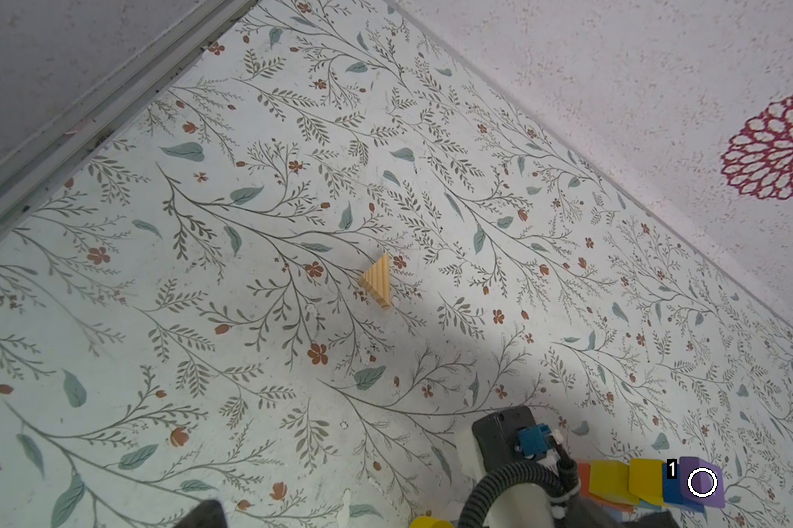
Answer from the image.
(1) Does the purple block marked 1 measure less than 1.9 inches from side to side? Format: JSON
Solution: {"estimate": true}
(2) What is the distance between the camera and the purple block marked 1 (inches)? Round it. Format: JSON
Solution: {"estimate_in": 11}
